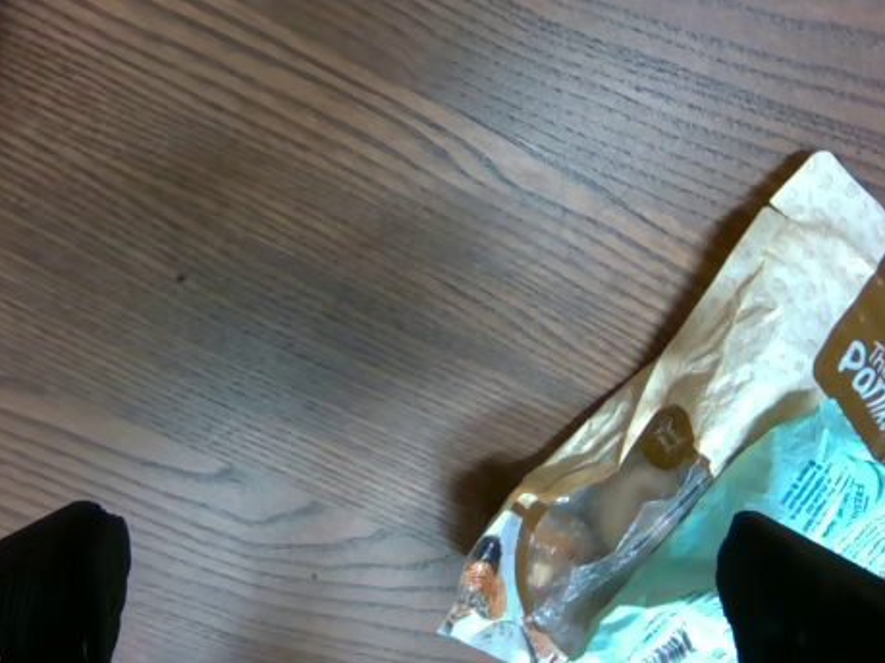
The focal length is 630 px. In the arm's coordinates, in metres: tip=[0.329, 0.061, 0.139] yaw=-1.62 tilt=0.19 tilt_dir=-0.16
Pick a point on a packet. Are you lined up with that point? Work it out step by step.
Packet: at (828, 318)
Spot straight below the gripper: (405, 305)
Gap right in the image ≈ 0.149 m
Gap up in the image ≈ 0.001 m
Image right, in the arm's axes = (cos(yaw), sin(yaw)) = (cos(-1.62), sin(-1.62)) = (-0.049, -0.999)
Image up, in the arm's axes = (-sin(yaw), cos(yaw)) = (0.999, -0.049)
Move = gap right × image right + gap up × image up = 0.149 × (-0.049, -0.999) + 0.001 × (0.999, -0.049) = (-0.006, -0.149) m
Target = tip + move = (0.329, 0.061) + (-0.006, -0.149) = (0.323, -0.088) m
Length of the move = √((-0.006)² + (-0.149)²) = 0.149 m
Lined up (within 0.02 m)? 0.149 ≥ 0.02, so no
